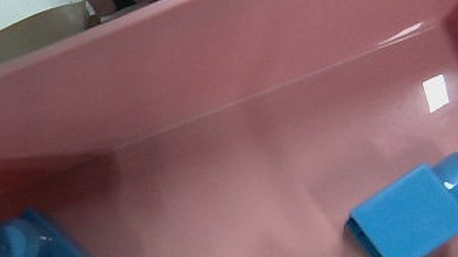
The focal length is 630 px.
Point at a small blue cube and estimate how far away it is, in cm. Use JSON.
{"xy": [427, 207], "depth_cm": 25.7}
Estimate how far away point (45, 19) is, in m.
0.342
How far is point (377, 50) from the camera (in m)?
0.305
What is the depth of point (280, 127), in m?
0.307
